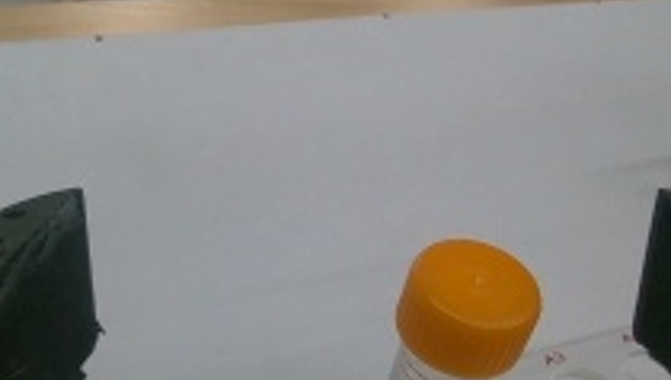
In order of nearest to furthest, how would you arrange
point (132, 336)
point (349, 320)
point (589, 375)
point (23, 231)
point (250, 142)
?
point (23, 231) → point (589, 375) → point (132, 336) → point (349, 320) → point (250, 142)

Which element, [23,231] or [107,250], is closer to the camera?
[23,231]

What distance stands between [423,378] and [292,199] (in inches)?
8.13

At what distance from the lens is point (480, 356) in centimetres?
10.3

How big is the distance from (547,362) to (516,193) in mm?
188

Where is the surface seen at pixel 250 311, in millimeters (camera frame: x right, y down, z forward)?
(-32, 45, 255)

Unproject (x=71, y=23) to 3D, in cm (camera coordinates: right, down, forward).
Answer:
(-17.9, -11.2, 46.0)

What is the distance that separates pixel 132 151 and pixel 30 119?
2.24 inches

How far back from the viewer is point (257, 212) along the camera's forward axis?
0.993 ft

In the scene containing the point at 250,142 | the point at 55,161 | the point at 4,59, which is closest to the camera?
the point at 55,161

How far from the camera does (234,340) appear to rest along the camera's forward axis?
243 millimetres

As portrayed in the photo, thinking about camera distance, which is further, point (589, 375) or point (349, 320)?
point (349, 320)

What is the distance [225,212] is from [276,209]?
0.075ft

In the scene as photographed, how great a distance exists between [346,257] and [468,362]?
0.603 ft

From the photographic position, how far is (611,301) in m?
0.291

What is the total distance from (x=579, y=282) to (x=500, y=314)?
211 millimetres

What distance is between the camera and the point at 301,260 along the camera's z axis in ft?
0.925

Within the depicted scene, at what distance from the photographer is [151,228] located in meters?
0.283

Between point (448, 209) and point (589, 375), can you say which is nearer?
point (589, 375)

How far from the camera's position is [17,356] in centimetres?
7.1

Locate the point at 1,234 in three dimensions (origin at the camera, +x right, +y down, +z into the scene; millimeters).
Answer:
(-40, 5, 79)

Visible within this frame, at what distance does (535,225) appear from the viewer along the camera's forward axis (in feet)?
1.065

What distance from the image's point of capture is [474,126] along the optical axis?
390 millimetres
